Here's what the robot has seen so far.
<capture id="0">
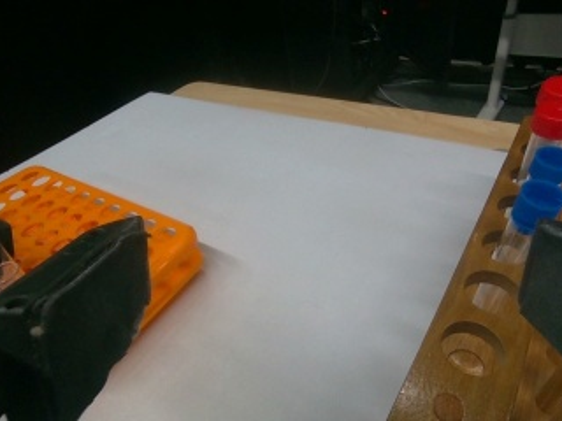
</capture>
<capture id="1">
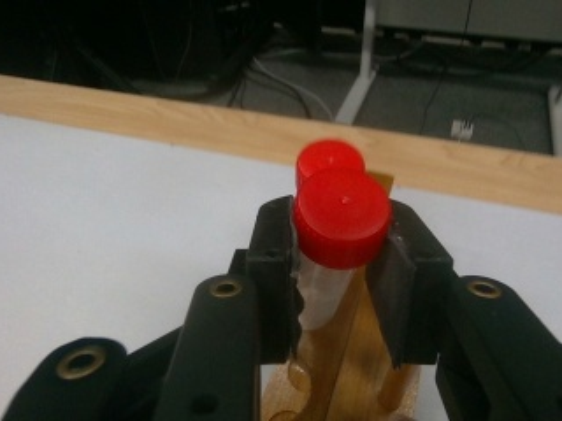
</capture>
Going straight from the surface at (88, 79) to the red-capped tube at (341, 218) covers 1.652 metres.
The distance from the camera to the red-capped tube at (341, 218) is 0.079 metres.
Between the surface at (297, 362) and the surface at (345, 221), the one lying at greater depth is the surface at (297, 362).
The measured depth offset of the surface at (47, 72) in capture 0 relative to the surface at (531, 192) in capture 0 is 0.864 metres.
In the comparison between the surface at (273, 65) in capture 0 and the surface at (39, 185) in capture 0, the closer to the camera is the surface at (39, 185) in capture 0.
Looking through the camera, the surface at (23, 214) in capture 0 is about 0.336 metres away.
